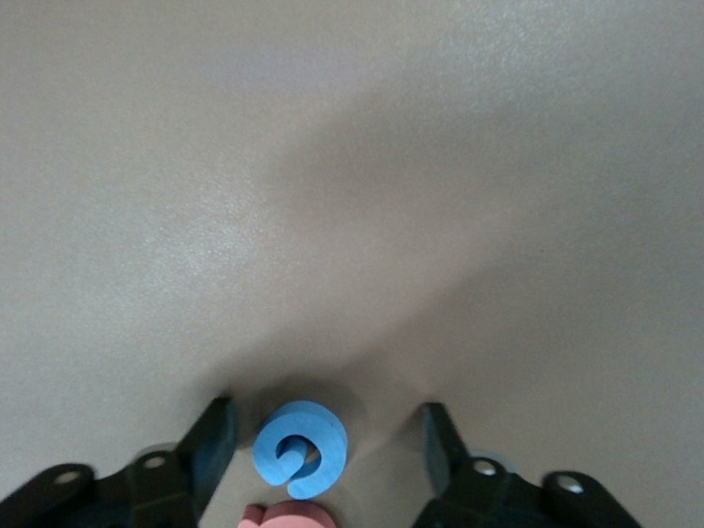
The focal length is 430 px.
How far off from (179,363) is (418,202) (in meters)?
0.10

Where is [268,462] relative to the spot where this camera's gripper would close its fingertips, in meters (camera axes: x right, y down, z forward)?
(-0.019, 0.004, -0.018)

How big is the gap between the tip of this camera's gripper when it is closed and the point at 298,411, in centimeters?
2.7

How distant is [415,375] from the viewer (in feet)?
0.48

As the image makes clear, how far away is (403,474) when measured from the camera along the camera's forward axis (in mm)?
154

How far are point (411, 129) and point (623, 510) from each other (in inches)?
4.49

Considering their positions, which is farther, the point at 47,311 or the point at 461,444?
the point at 47,311

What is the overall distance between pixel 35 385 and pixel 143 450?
4.4 cm

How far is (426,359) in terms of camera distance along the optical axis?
0.15 metres

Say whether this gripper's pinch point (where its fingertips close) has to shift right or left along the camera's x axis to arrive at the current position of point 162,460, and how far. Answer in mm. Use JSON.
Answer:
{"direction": "left", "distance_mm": 40}

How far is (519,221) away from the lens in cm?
13.9

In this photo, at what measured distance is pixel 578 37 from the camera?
130mm

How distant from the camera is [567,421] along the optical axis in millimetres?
150

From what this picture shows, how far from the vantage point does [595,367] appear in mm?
147

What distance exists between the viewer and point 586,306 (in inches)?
5.65

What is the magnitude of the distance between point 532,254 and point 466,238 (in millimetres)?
23

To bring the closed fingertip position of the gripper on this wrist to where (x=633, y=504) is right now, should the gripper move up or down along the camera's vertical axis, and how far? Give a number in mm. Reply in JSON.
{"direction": "down", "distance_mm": 24}

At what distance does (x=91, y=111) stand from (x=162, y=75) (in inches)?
1.02

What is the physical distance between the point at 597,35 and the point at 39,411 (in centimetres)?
22.6

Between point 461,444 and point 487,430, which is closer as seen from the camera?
point 461,444

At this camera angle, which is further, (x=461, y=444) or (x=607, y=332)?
(x=607, y=332)

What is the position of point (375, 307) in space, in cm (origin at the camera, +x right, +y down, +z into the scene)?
(0.7, 1.3, 14.4)

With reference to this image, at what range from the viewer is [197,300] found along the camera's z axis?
0.474 ft

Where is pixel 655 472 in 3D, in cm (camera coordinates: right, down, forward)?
(10.8, 7.4, 15.3)

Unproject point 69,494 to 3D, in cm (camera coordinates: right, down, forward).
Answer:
(-6.5, 5.2, 9.7)
